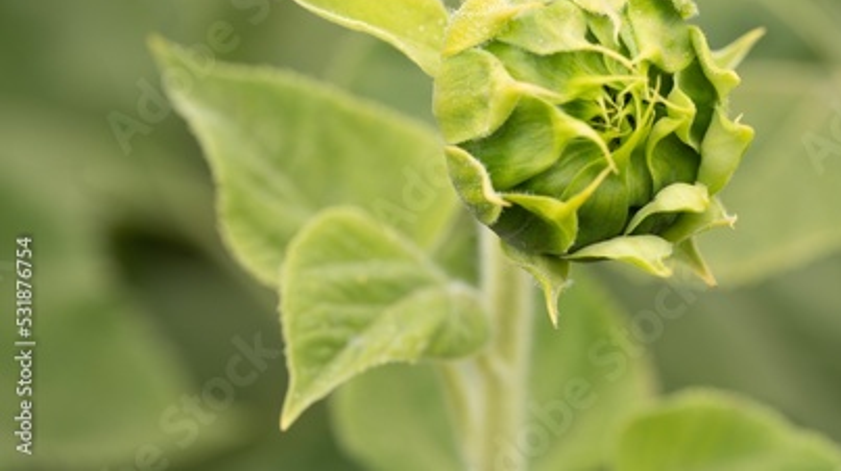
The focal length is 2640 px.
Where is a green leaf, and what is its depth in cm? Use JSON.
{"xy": [303, 157], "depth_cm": 48.8}
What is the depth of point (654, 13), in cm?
39.9
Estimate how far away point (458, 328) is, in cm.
44.7
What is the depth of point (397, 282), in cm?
45.0
